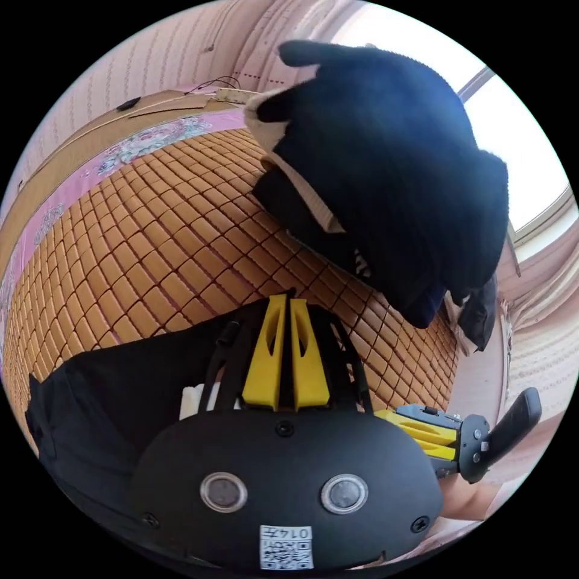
<question>So which is further, pixel (216,307) or pixel (350,287)?</question>
<answer>pixel (350,287)</answer>
<question>At what distance from the camera does pixel (230,295) appear in m?</question>
<answer>approx. 0.174 m</answer>
<question>Tell which is farther away: pixel (410,382) or pixel (204,317).</question>
<answer>pixel (410,382)</answer>
<question>Looking at this photo, what's the depth of pixel (152,330) in m?</question>
<answer>approx. 0.136 m</answer>
<question>Estimate the distance from the camera to pixel (243,200). [m]</question>
<answer>approx. 0.218 m</answer>
<question>Distance from pixel (350,287) to pixel (230,295) in m?</question>
<answer>approx. 0.160 m</answer>
<question>Between pixel (410,382) and pixel (204,317), what's the distance in m?</question>
<answer>approx. 0.316 m</answer>
